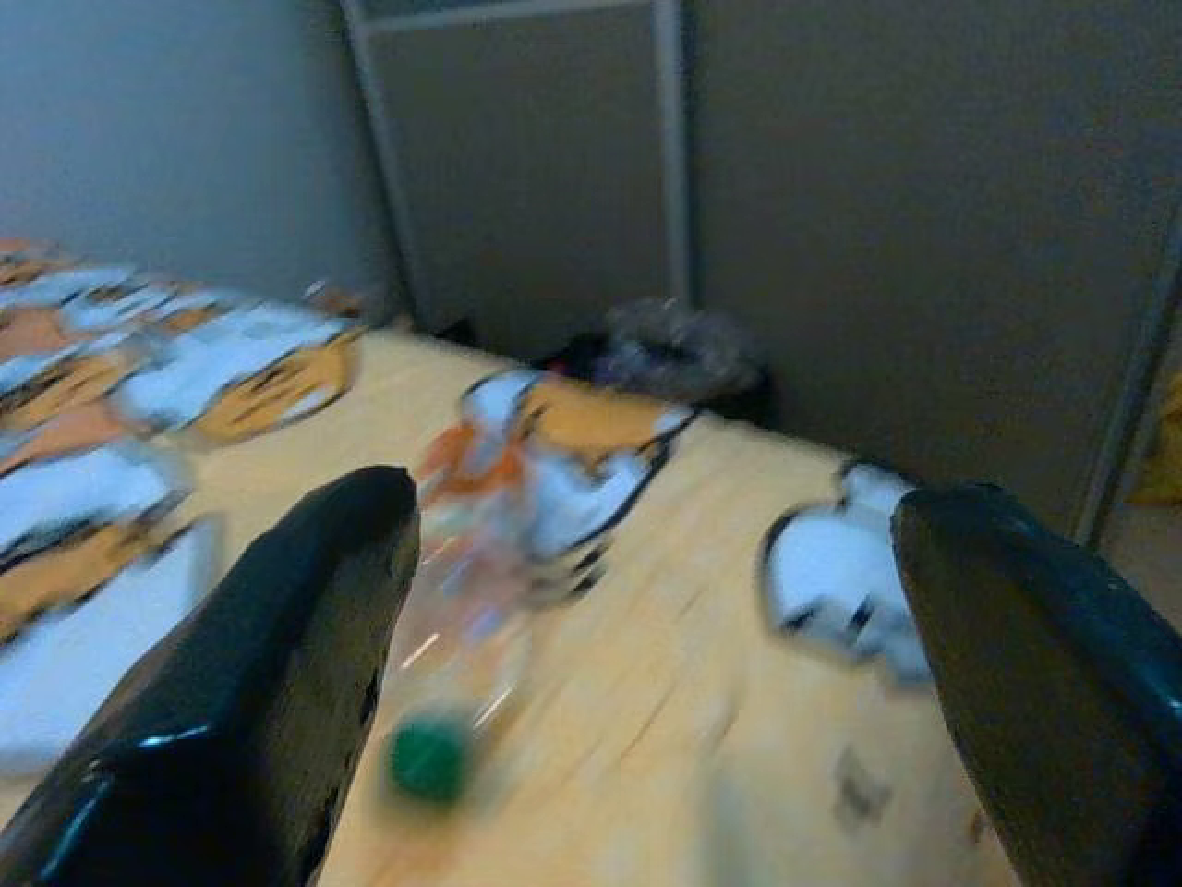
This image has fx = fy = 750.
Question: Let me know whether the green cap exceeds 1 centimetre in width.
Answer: yep

